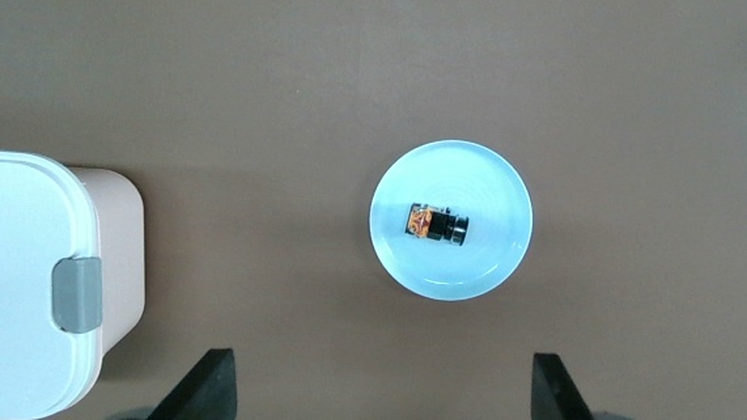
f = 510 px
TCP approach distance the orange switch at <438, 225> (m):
0.392
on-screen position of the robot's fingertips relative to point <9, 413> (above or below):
above
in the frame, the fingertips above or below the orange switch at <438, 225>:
below
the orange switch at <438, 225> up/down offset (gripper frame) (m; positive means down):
0.035
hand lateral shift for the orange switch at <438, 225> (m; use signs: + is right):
0.033
